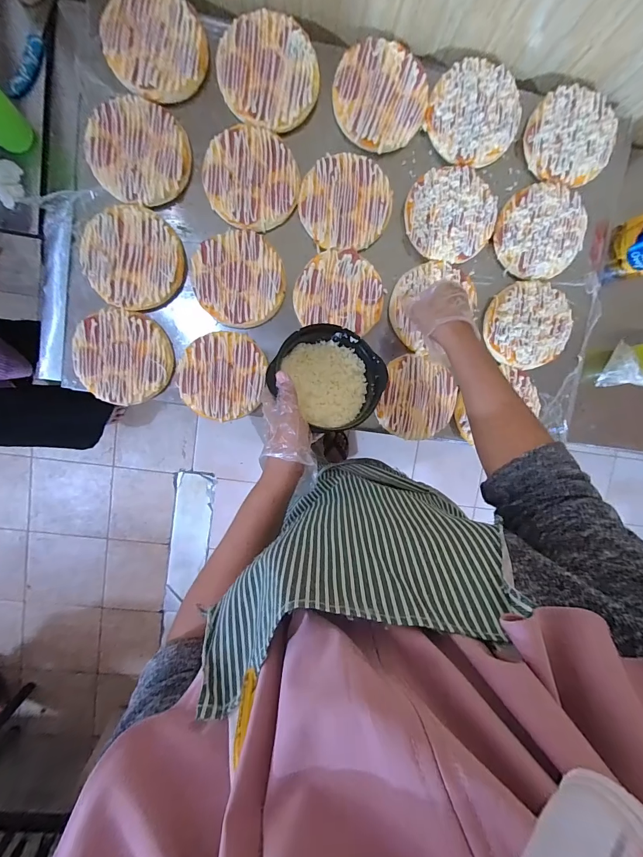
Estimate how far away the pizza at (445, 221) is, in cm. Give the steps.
Endpoints: (450, 166), (450, 264)
Actual size ≈ 16.6 cm
Apparent size = 264 - 166 = 98 px
Focal length ≈ 340 px
Depth = focal length · actual size / apparent size = 340 · 16.6 / 98 = 57.6 cm
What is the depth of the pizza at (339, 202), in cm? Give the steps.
Endpoints: (345, 151), (345, 250)
Actual size ≈ 16.1 cm
Apparent size = 250 - 151 = 99 px
Depth = focal length · actual size / apparent size = 340 · 16.1 / 99 = 55.3 cm
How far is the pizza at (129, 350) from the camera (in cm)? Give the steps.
Endpoints: (71, 356), (174, 356)
Actual size ≈ 16.9 cm
Apparent size = 174 - 71 = 103 px
Depth = focal length · actual size / apparent size = 340 · 16.9 / 103 = 55.8 cm
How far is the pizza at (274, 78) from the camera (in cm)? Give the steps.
Endpoints: (275, 11), (275, 133)
Actual size ≈ 18.7 cm
Apparent size = 133 - 11 = 122 px
Depth = focal length · actual size / apparent size = 340 · 18.7 / 122 = 52.1 cm
